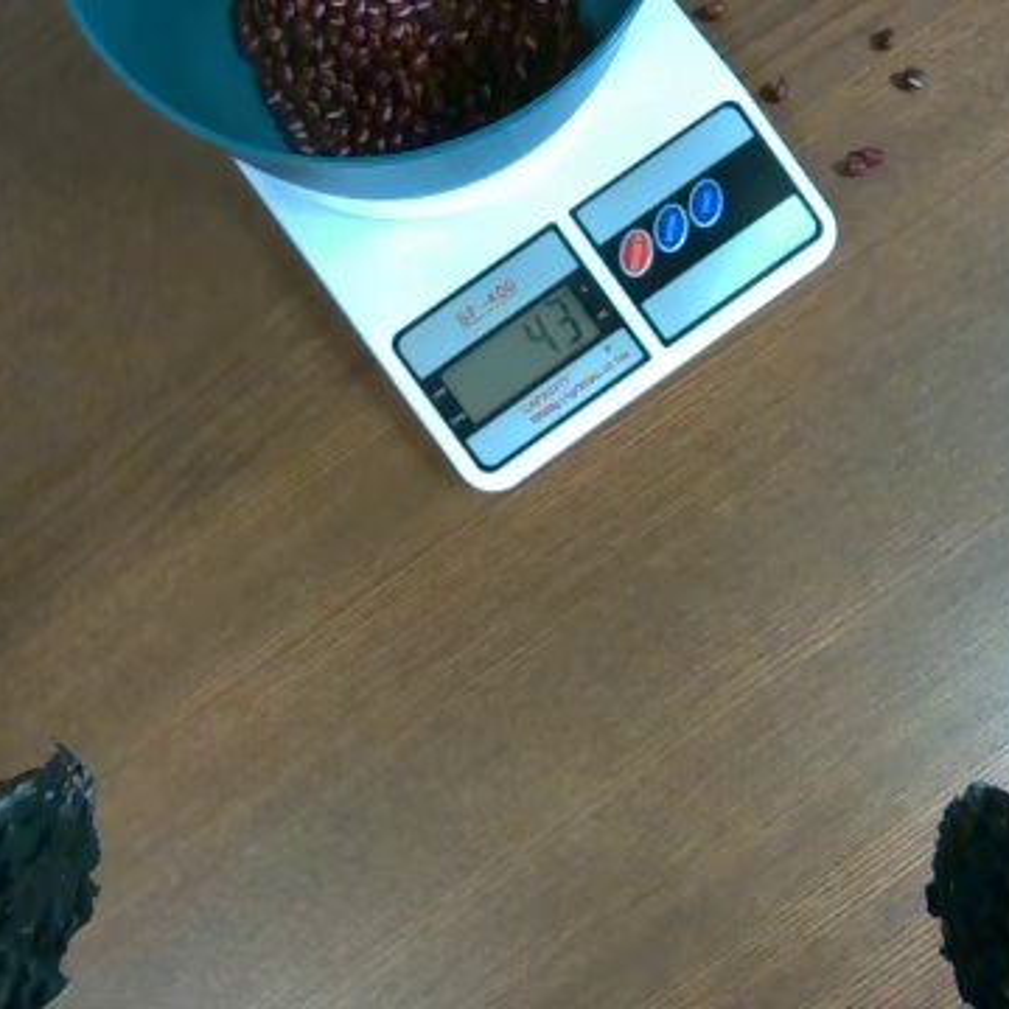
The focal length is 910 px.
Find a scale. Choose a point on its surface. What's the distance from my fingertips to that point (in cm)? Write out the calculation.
Where the fingertips would meet: at (521, 829), depth ≈ 9.5 cm
Scale: at (539, 284), depth ≈ 30.3 cm
Forward = object depth − fingertip depth = 30.3 − 9.5 = 20.8 cm
Right of the fingertips ≈ 0.4 cm
Down from the fingertips ≈ -10.8 cm
Total distance = √(forward² + right² + down²) = √(20.8² + 0.4² + (-10.8)²) = 23.4 cm
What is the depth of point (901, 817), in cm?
30.4
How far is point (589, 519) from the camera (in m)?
0.316
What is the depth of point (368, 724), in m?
0.312
